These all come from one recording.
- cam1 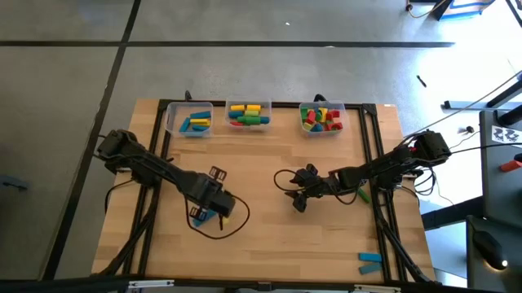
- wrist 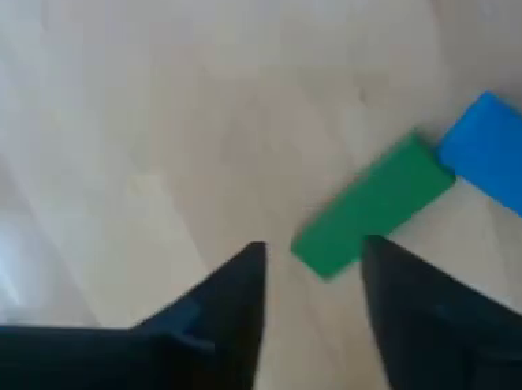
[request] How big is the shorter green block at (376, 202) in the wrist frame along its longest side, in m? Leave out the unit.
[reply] 0.076
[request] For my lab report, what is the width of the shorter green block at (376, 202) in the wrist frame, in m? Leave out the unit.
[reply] 0.027
